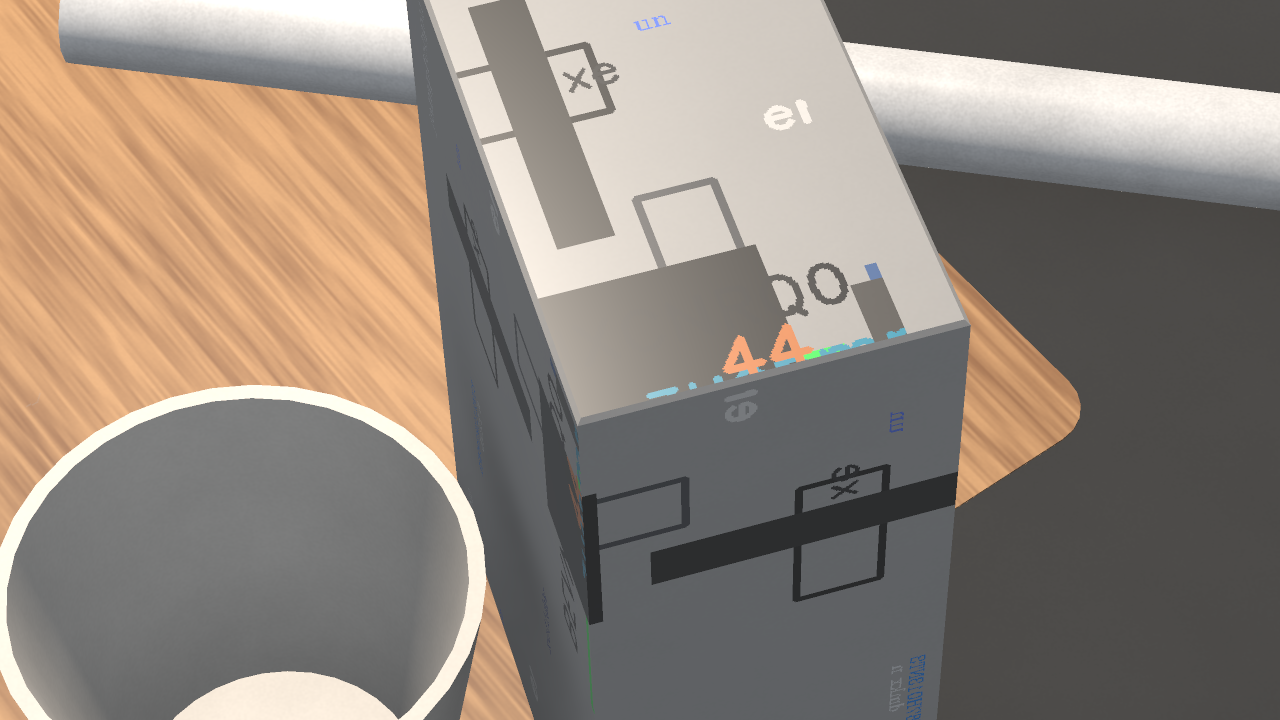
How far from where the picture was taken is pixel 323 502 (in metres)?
0.670

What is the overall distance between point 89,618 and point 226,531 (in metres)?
0.031

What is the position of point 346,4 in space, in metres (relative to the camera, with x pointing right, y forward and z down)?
(-0.063, 0.781, -0.077)

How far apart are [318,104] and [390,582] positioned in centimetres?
15.9

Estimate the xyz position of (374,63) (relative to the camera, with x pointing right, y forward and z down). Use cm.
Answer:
(-5.7, 77.8, -6.4)

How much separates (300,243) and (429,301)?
0.106ft

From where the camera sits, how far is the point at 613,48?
585 millimetres

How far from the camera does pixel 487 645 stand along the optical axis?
71.2 cm

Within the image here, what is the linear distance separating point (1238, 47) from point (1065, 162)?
0.212ft

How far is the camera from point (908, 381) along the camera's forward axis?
0.558 m

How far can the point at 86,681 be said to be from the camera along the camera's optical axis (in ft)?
2.186

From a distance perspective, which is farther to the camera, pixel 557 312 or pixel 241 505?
pixel 241 505

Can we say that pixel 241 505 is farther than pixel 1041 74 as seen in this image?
No

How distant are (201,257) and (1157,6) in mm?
220

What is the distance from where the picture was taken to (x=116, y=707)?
2.229 feet

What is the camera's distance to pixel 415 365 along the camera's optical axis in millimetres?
754

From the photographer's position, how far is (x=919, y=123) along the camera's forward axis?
0.764 m

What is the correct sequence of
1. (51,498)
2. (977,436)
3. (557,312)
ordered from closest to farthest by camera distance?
(557,312)
(51,498)
(977,436)

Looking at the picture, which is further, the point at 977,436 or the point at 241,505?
the point at 977,436

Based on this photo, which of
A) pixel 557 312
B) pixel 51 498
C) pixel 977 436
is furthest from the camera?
pixel 977 436

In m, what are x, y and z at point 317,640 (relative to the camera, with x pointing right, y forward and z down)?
(-0.062, 0.698, 0.054)

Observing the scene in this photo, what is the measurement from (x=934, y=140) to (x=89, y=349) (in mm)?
183

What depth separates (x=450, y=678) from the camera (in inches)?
24.34
